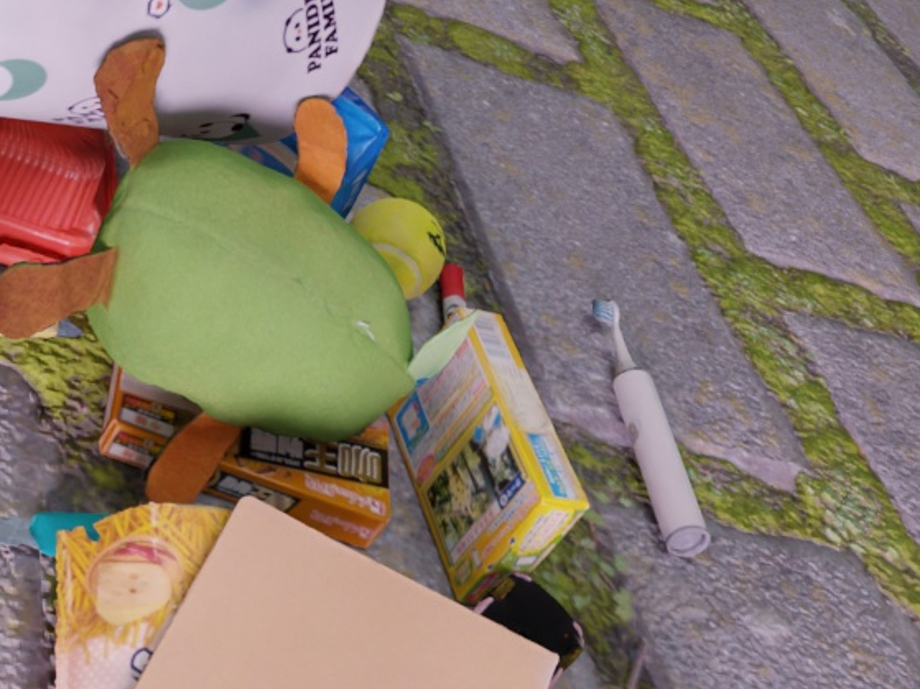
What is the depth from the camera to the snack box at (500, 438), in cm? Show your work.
Edge pixels: (424, 344), (531, 573)
Actual size parallel to the image plane ≈ 13.5 cm
Size in the image = √((531 - 424)² + (573 - 344)²) = 253 px
Focal length ≈ 1510 px
Depth = focal length · actual size / size in the image = 1510 · 13.5 / 253 = 80.6 cm
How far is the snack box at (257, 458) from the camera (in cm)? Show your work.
Edge pixels: (98, 438), (391, 495)
Actual size parallel to the image plane ≈ 15.5 cm
Size in the image = √((391 - 98)² + (495 - 438)²) = 298 px
Depth = focal length · actual size / size in the image = 1510 · 15.5 / 298 = 78.5 cm
